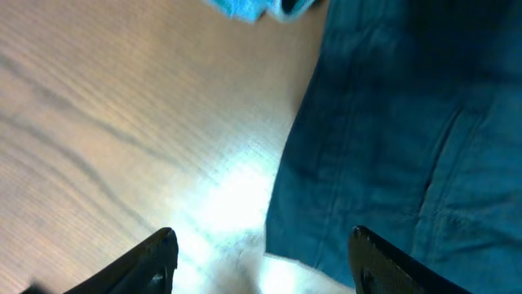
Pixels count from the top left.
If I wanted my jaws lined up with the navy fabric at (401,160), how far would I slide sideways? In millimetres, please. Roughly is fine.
98 millimetres to the right.
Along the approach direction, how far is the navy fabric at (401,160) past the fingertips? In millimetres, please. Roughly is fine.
93 millimetres.
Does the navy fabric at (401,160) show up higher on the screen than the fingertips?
Yes.
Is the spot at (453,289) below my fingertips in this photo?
Yes.
